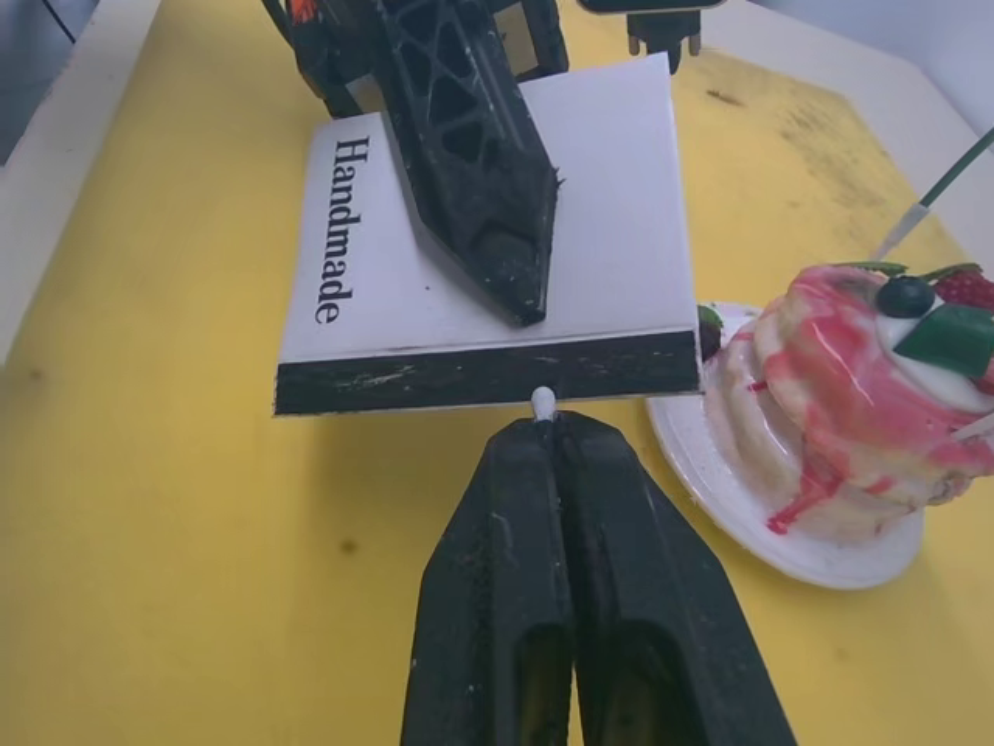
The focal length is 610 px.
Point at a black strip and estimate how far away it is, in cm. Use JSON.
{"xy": [649, 364], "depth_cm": 10.6}
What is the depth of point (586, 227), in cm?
11.7
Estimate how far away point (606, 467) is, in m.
0.08
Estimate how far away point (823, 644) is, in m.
0.20
